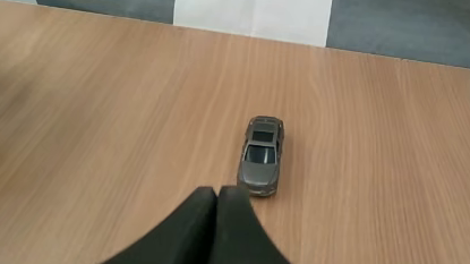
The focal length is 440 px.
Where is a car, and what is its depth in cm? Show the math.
Location: (258, 173)
Edges: (241, 152), (280, 159)
Span in pixels = sqrt((280 - 241)^2 + (159 - 152)^2) = 40 px
True span: about 2.6 cm
Distance from the camera = focal length * true span / span in pixels = 440 * 2.6 / 40 = 28.6 cm
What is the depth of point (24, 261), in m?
0.228
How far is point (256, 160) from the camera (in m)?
0.282
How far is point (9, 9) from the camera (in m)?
0.437
